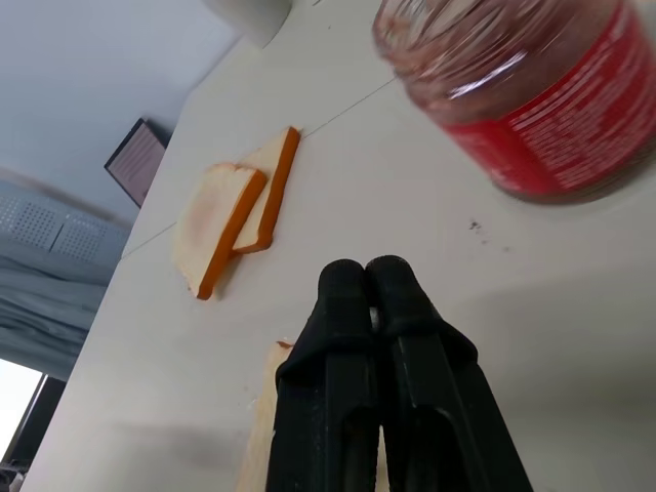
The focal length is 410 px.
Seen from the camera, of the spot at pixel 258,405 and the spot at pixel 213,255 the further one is the spot at pixel 213,255.
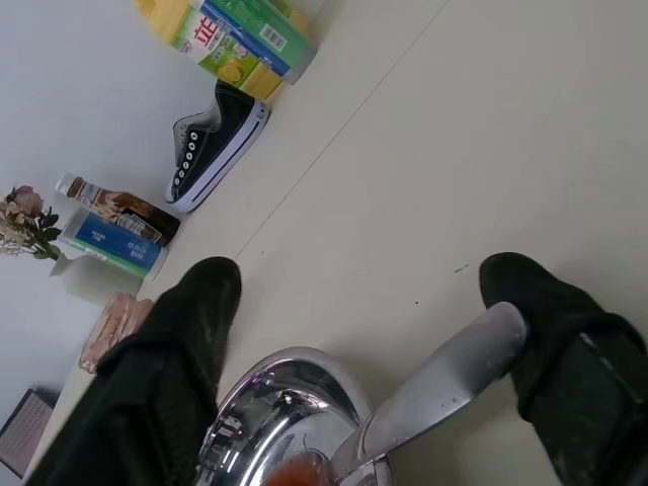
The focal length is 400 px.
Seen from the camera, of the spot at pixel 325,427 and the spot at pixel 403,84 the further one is the spot at pixel 403,84.
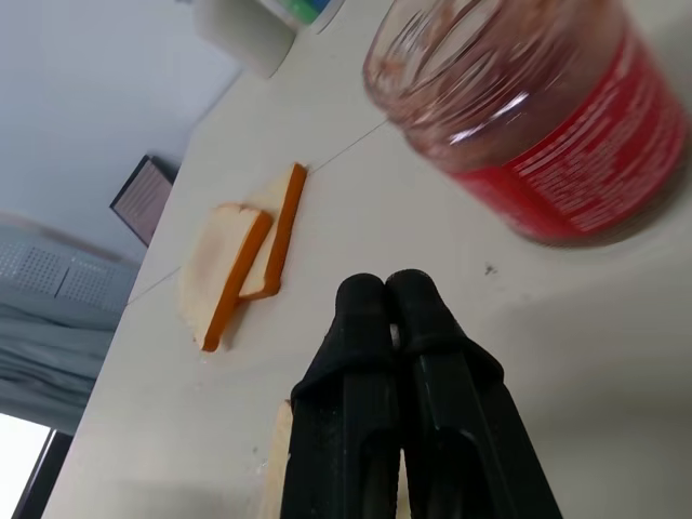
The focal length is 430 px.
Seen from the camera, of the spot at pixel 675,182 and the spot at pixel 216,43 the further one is the spot at pixel 216,43.
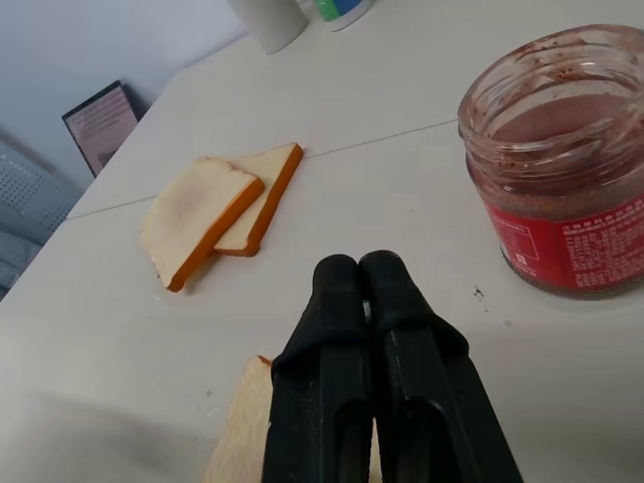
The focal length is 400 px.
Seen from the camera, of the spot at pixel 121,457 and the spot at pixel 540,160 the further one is the spot at pixel 121,457.
